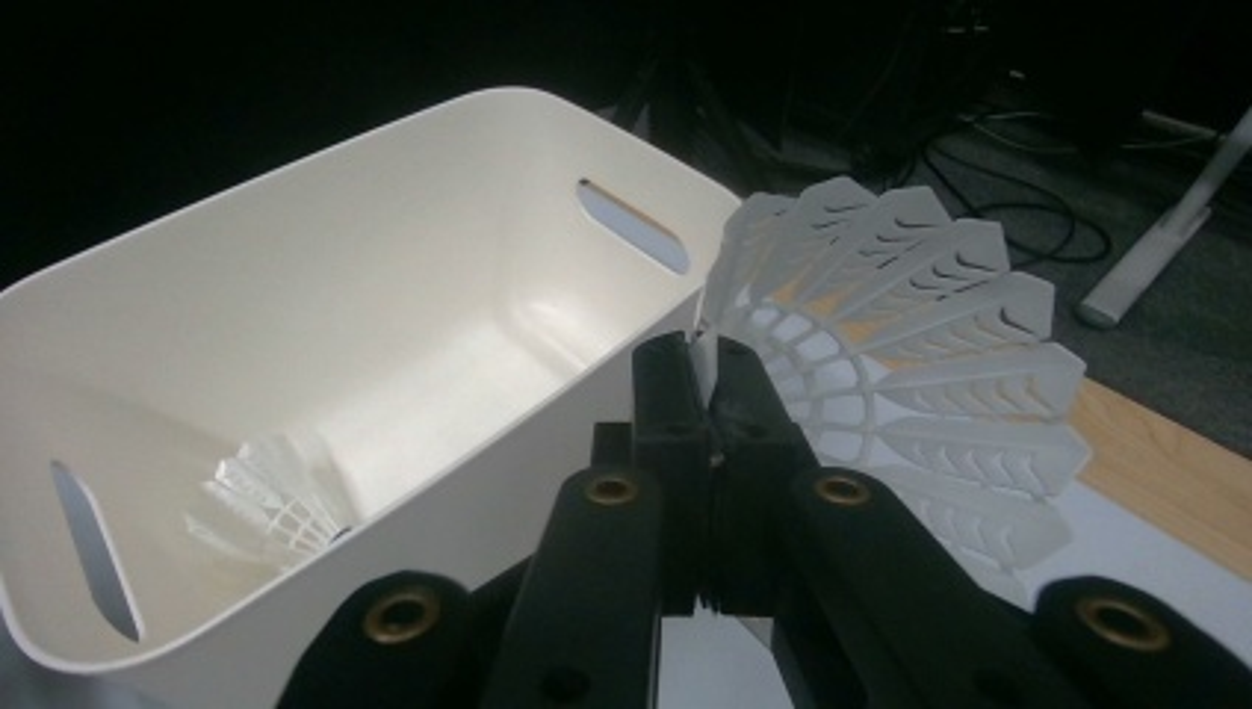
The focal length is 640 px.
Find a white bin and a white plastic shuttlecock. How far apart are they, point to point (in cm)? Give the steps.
White bin: at (394, 302), depth ≈ 36.2 cm
White plastic shuttlecock: at (267, 515), depth ≈ 28.9 cm
Offset across the image ≈ 10.7 cm
Depth offset = 36.2 - 28.9 = 7.3 cm
Total distance = √(offset across the image² + depth offset²) = √(10.7² + 7.3²) = 13.0 cm
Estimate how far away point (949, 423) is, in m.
0.153
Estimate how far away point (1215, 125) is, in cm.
159.5
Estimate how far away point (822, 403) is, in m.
0.167
